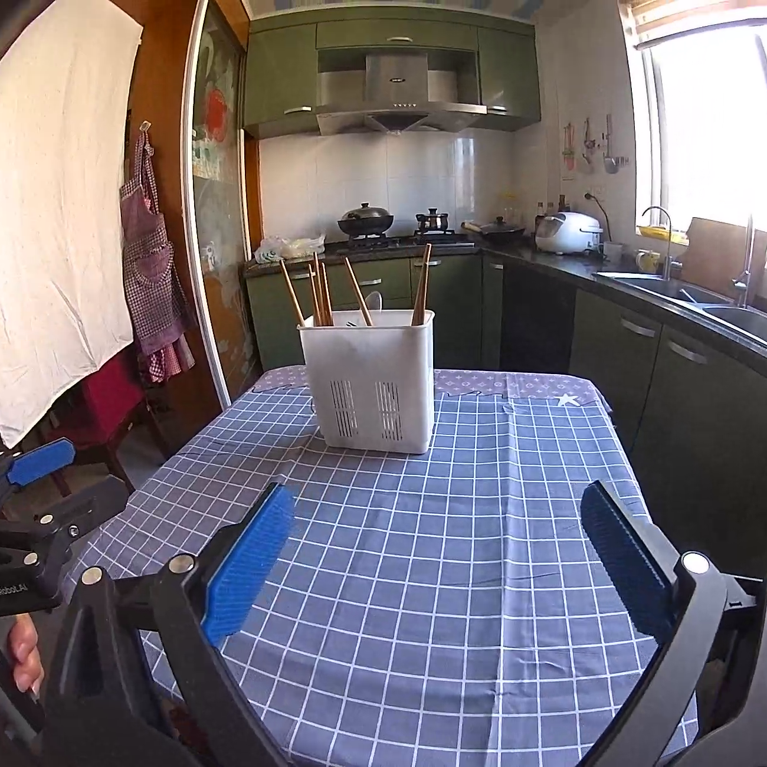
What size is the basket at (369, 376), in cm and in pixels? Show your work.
Physical size ≈ 14.2 cm
Opposite edges: (308, 381), (433, 381)
Apparent size = 433 − 308 = 125 px
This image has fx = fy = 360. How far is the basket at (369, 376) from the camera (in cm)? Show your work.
Depth = focal length × physical size ÷ apparent size = 360 × 14.2 ÷ 125 = 40.9 cm
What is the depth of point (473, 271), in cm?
191.8
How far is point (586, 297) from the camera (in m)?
1.06
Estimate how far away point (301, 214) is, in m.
2.02
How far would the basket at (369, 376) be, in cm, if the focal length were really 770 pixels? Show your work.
Depth = focal length × physical size ÷ apparent size = 770 × 14.2 ÷ 125 = 87.5 cm
